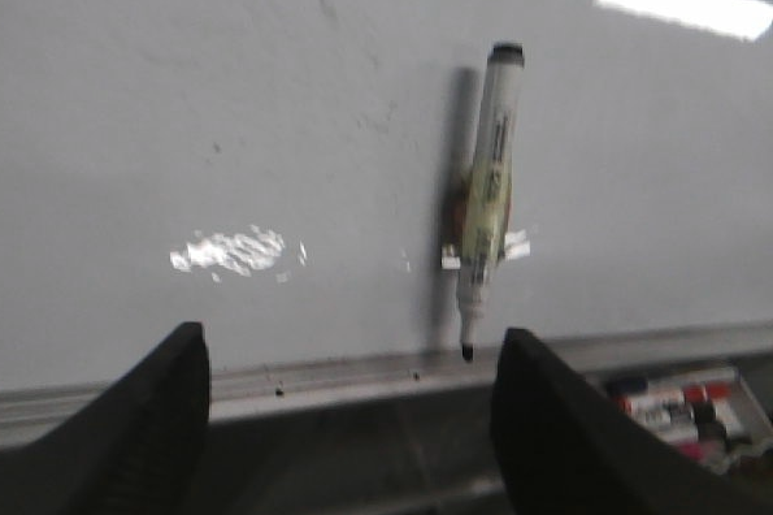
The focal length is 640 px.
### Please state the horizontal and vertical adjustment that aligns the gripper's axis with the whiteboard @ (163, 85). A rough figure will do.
left 6 cm, up 3 cm

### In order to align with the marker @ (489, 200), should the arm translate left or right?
right

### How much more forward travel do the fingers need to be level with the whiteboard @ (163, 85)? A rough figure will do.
12 cm

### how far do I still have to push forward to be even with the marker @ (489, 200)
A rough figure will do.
14 cm

